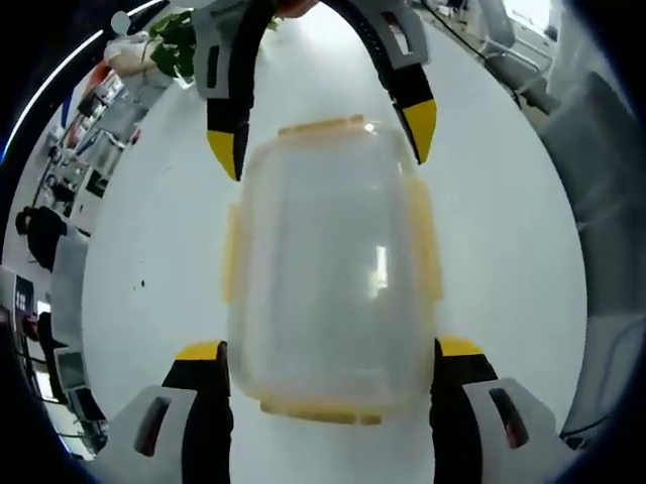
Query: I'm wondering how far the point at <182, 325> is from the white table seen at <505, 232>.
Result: 35.2 cm.
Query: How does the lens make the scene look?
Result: Curved, with dark corners
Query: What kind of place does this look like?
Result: An office or workspace
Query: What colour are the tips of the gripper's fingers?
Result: Yellow
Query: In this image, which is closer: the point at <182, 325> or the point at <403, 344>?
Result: The point at <403, 344>.
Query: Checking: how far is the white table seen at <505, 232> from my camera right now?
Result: 14.6 cm.
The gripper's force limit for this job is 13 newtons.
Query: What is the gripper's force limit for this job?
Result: The gripper's force limit is 13 newtons.
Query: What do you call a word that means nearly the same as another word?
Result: A synonym
